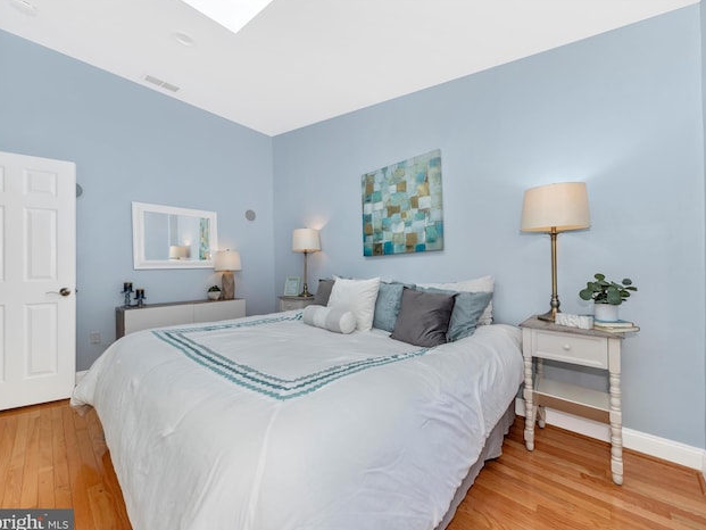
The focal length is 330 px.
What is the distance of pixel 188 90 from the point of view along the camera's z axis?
131 inches

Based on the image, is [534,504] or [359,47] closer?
[534,504]

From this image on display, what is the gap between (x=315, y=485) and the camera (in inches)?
33.3

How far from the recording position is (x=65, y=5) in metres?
2.24

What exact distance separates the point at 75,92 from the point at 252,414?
3.59 meters

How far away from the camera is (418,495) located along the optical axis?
3.62 feet

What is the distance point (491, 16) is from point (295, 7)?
1271 mm

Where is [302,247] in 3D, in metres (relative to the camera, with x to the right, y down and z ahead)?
(-0.56, -0.20, 3.66)

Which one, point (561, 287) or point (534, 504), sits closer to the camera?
point (534, 504)

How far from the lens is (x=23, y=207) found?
2605mm

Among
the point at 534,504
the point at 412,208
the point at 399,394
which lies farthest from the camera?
the point at 412,208

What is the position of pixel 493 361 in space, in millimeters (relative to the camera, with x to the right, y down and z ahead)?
(757, 516, 1782)

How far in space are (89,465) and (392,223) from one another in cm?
274

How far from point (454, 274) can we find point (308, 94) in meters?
2.26

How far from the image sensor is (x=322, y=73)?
2881 millimetres

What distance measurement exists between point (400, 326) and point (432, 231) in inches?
43.9

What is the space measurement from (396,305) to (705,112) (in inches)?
81.9

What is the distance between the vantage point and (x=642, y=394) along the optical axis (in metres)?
2.07

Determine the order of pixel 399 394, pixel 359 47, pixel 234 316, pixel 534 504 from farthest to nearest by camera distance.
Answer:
1. pixel 234 316
2. pixel 359 47
3. pixel 534 504
4. pixel 399 394

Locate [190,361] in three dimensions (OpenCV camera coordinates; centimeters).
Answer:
(-73, 43, 147)

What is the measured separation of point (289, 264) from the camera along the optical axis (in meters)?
4.29

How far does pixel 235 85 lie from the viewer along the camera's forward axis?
3183 mm
